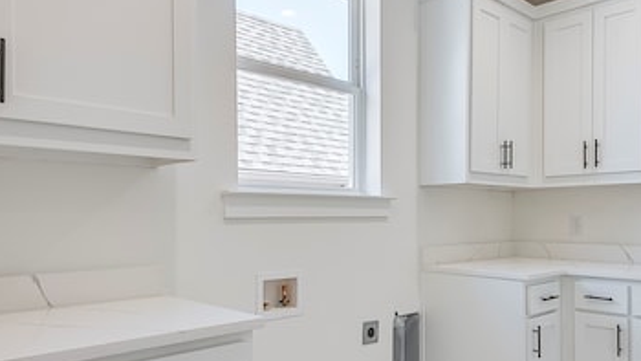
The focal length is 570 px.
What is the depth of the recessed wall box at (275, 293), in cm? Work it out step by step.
Edges: (256, 295), (299, 295)
Actual span: about 18.0 cm
Apparent span = 299 - 256 = 43 px
Depth = focal length * actual span / apparent span = 570 * 18.0 / 43 = 238.6 cm
